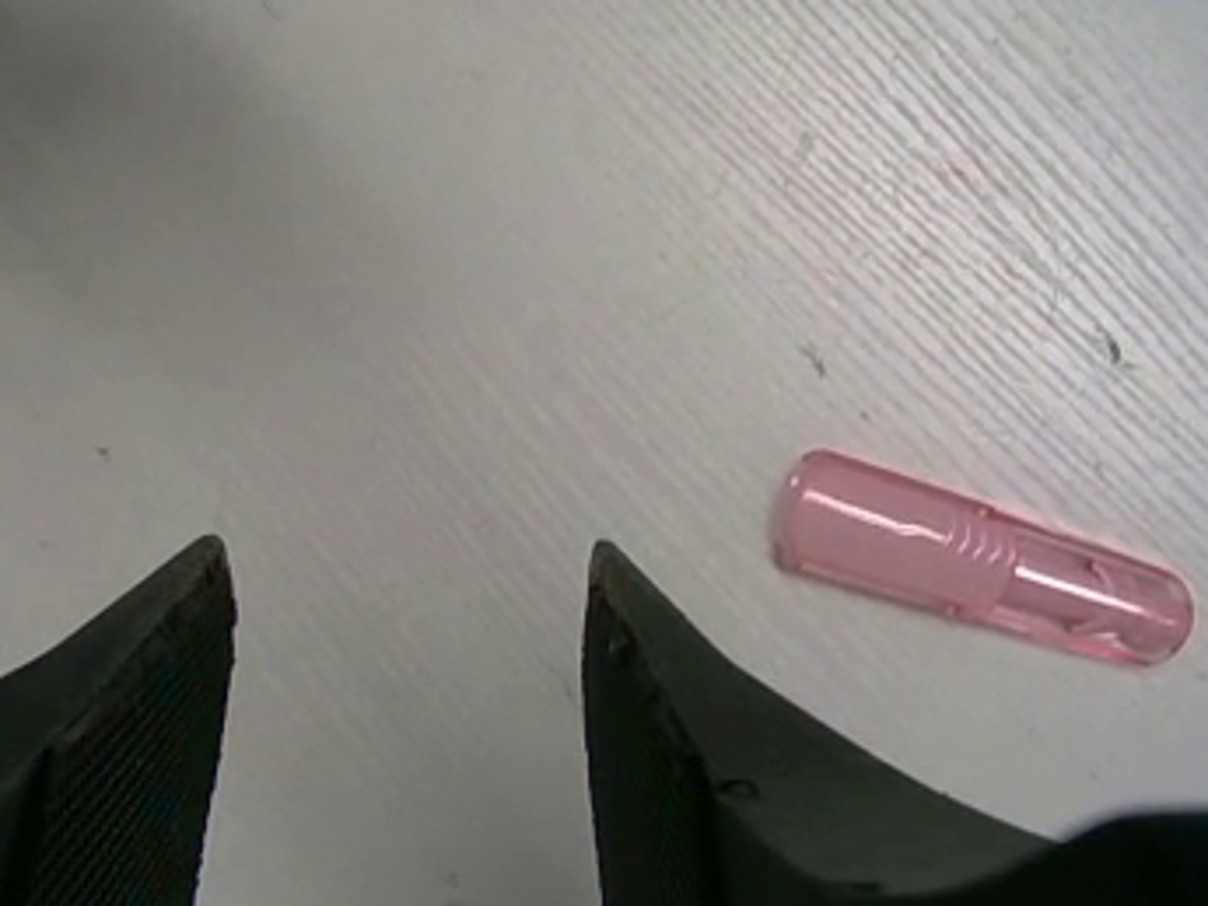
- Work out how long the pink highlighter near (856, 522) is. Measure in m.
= 0.086
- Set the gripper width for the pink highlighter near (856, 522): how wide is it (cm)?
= 2.4
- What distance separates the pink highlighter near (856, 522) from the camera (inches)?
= 11.5
